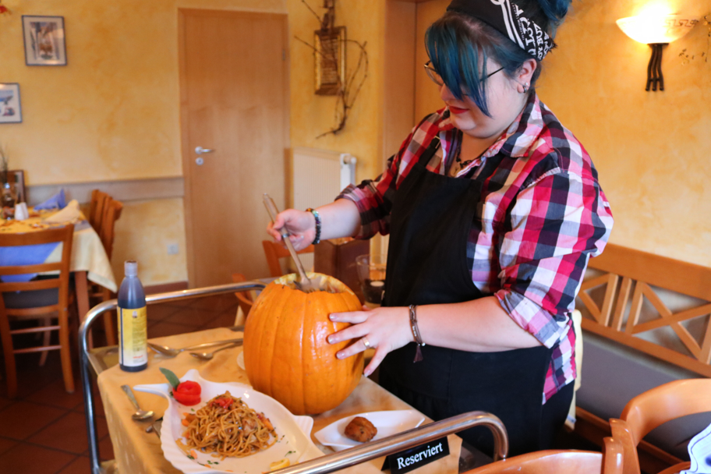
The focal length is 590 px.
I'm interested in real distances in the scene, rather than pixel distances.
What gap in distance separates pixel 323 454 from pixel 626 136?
6.64 ft

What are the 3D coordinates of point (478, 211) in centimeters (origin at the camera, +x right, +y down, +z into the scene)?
(23, -5, 109)

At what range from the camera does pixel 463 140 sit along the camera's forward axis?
1255mm

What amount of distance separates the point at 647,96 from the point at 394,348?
1.81 meters

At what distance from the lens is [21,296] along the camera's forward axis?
9.76 ft

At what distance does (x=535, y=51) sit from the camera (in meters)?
1.05

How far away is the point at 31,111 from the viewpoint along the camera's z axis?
4115 millimetres

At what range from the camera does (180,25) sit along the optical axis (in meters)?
4.46

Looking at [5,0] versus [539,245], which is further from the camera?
[5,0]

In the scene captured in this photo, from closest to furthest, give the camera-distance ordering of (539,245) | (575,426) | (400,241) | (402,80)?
(539,245)
(400,241)
(575,426)
(402,80)

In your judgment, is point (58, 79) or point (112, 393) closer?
point (112, 393)

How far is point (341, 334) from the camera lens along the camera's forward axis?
1011 mm

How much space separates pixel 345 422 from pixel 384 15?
305 centimetres

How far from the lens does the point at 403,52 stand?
12.0 ft

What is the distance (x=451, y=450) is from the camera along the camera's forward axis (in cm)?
98

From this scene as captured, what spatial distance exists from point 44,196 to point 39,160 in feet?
0.85

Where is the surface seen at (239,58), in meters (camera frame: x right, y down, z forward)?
(-0.92, -1.42, 4.68)

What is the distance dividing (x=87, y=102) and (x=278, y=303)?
3.85m

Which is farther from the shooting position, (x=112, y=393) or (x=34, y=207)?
(x=34, y=207)

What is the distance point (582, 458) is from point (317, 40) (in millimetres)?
3957

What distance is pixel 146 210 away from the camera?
461cm

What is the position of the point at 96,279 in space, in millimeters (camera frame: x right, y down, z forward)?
(-1401, 230, 3155)

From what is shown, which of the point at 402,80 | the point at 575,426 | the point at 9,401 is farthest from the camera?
the point at 402,80
